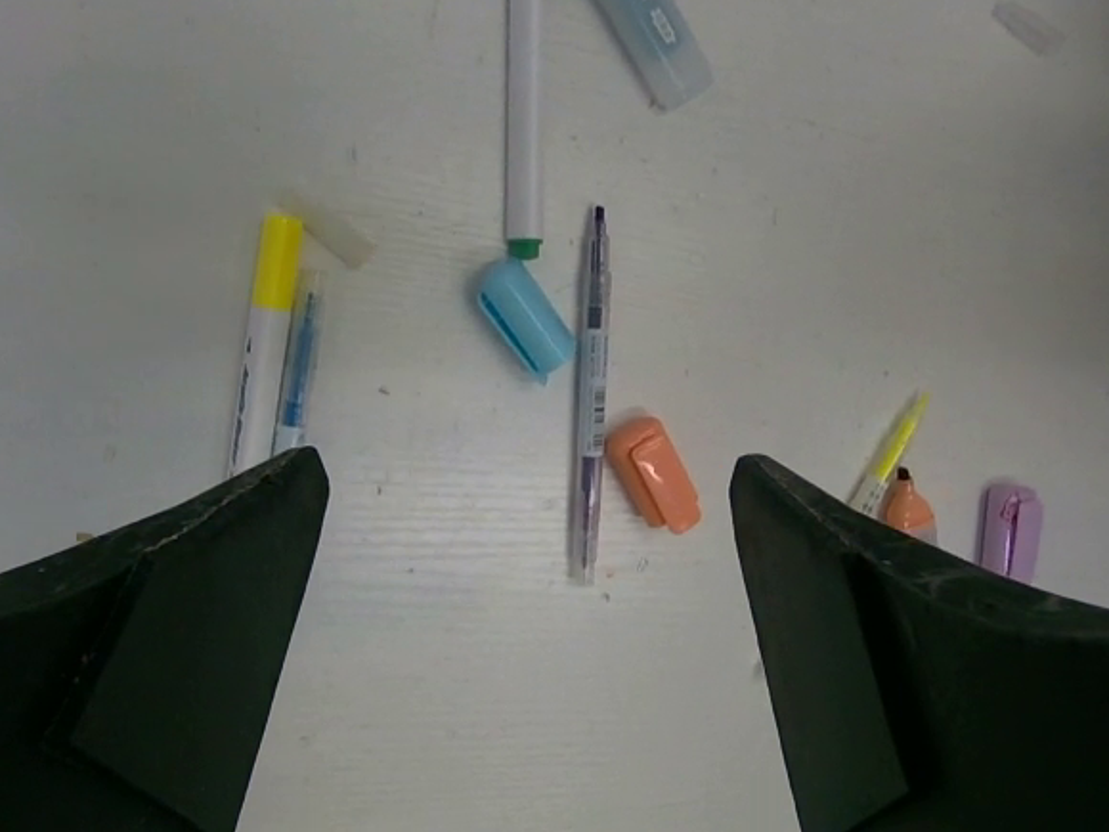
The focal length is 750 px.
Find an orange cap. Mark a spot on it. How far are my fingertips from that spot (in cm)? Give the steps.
Where the fingertips would meet: at (524, 468), depth: about 14.9 cm
Orange cap: at (654, 473), depth: about 28.5 cm
Ahead = object depth - fingertip depth = 28.5 - 14.9 = 13.6 cm
Right of the fingertips: about 4.4 cm
Down from the fingertips: about 1.7 cm
Distance = sqrt(ahead^2 + right^2 + down^2) = sqrt(13.6^2 + 4.4^2 + 1.7^2) = 14.4 cm
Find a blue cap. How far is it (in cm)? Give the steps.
Position in the image: (524, 318)
Edges: (490, 268), (557, 368)
Apparent size = sqrt((557 - 490)^2 + (368 - 268)^2) = 120 px
Actual size: about 4.2 cm
Depth = focal length * actual size / apparent size = 750 * 4.2 / 120 = 26.2 cm
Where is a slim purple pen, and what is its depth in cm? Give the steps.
Position in the image: (593, 398)
Edges: (581, 582), (599, 208)
Apparent size = sqrt((599 - 581)^2 + (582 - 208)^2) = 374 px
Actual size: about 14.5 cm
Depth = focal length * actual size / apparent size = 750 * 14.5 / 374 = 29.1 cm
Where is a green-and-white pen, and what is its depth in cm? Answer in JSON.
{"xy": [524, 92], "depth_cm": 26.3}
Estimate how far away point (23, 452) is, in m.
0.233
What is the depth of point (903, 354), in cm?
33.3
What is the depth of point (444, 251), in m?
0.265
